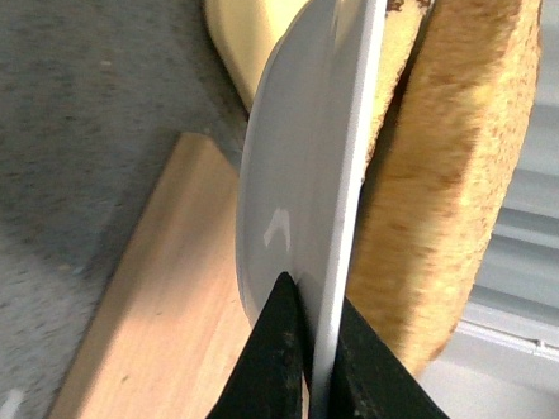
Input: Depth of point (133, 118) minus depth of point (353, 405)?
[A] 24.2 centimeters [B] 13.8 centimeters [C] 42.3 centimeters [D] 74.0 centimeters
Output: [B] 13.8 centimeters
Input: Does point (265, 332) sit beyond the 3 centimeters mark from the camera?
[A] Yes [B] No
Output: [A] Yes
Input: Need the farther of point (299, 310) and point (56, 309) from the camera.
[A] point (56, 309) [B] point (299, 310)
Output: [A] point (56, 309)
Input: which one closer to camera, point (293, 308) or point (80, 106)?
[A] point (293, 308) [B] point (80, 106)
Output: [A] point (293, 308)
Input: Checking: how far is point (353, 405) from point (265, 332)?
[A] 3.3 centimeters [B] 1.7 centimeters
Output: [B] 1.7 centimeters
